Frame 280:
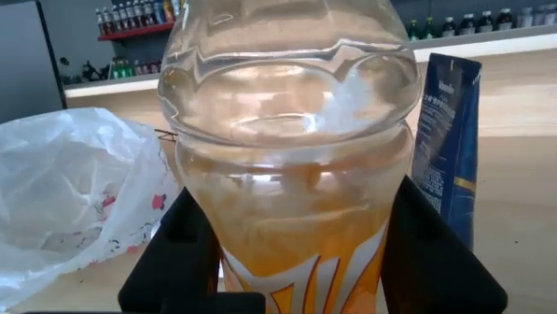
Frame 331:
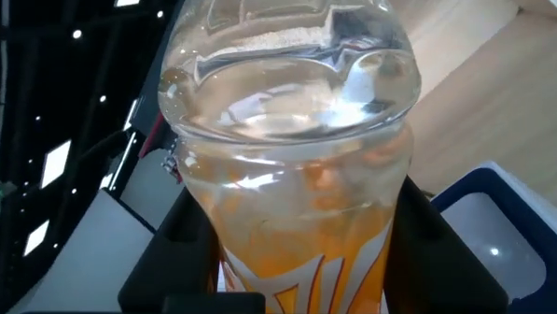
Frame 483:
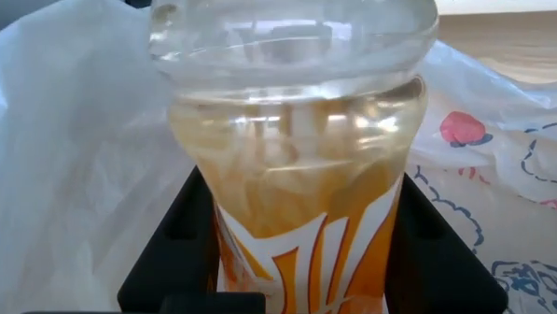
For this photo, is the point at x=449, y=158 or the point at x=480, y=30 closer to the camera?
The point at x=449, y=158
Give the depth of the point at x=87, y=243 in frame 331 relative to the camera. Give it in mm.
735 mm
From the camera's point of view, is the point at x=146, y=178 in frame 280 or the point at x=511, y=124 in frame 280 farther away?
The point at x=511, y=124 in frame 280
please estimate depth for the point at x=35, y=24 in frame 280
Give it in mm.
702 mm
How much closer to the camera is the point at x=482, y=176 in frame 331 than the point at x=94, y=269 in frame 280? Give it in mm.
169 mm
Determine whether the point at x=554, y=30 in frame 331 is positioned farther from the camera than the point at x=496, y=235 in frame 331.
Yes
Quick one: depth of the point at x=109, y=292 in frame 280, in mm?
322 mm
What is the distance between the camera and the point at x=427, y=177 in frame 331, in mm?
362 mm
